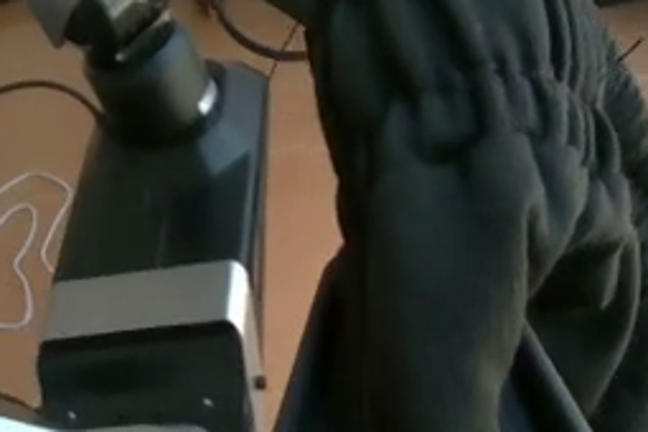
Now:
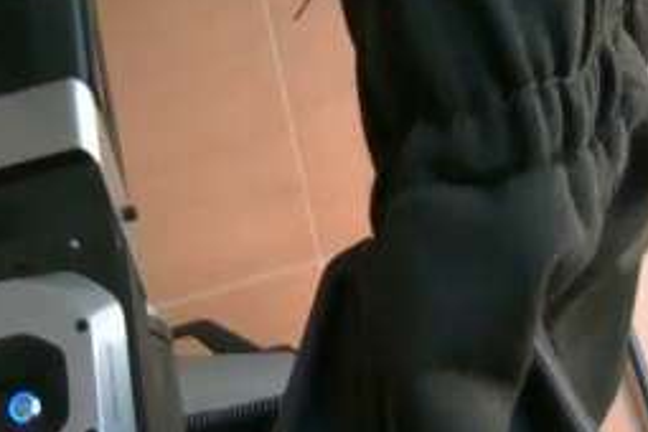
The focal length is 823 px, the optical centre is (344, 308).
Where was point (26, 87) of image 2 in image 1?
[195, 263]
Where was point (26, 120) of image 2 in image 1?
[189, 290]
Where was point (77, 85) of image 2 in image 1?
[236, 266]
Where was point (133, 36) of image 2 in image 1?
[300, 218]
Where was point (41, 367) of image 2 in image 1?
out of view
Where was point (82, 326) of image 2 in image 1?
out of view
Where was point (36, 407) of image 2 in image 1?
out of view
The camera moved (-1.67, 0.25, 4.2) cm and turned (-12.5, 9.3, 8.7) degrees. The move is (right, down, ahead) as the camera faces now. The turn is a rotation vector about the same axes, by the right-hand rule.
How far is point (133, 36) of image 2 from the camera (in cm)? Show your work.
Same point in image 1: (300, 218)
Lens distortion: small
Corrected for the turn = (300, 218) rotated by (12.5, -9.3, -8.7) degrees = (129, 44)
Disparity in y = 44 - 36 = 8 px, too small to triangulate
Depth ≈ 161.7 cm
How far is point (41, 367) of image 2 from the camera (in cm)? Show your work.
Same point in image 1: out of view, so can't triangulate
Depth ≈ 43.8 cm
